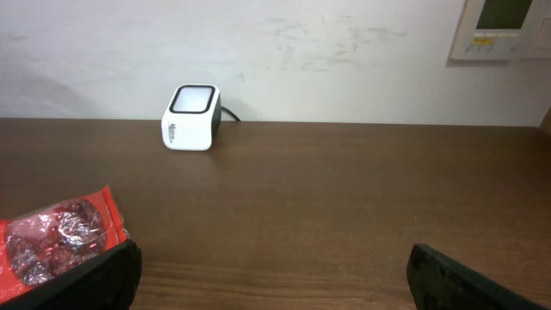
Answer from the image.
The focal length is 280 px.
Lateral offset, tool tip to the red bag at pixel x=54, y=238?
Options: left by 0.208 metres | right by 0.208 metres
-> left by 0.208 metres
Determine if the end effector, advanced 0.5 metres along its pointing direction, would still be short of the white barcode scanner at pixel x=190, y=123.
Options: No | Yes
-> No
I need to center on the white barcode scanner at pixel x=190, y=123. Shift left or right?
Options: left | right
-> left
How far is it, along the gripper's heading, from the fingertips to the red bag at pixel x=54, y=238?
Options: 0.052 metres | 0.133 metres | 0.083 metres
-> 0.133 metres
